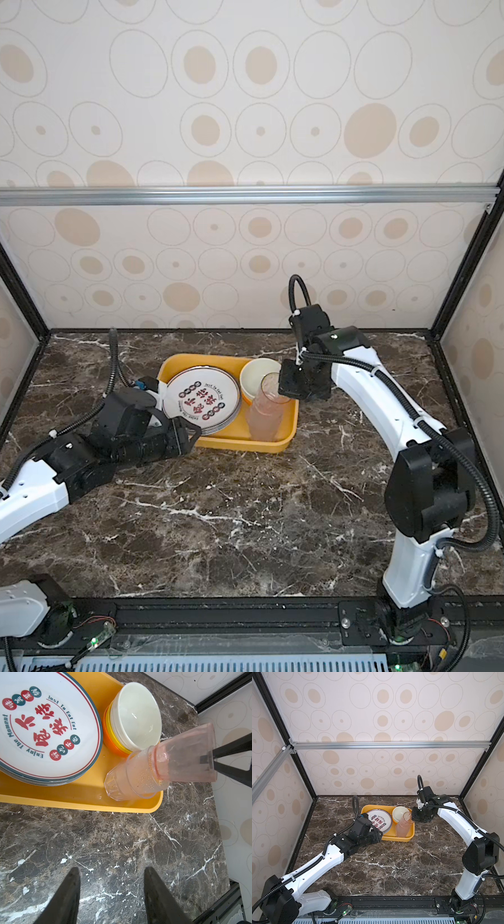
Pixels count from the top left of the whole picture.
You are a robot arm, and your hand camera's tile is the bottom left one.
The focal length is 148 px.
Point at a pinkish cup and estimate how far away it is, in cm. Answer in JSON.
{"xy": [185, 756], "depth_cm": 19.8}
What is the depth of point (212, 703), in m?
0.656
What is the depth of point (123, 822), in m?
0.338
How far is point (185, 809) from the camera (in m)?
0.481
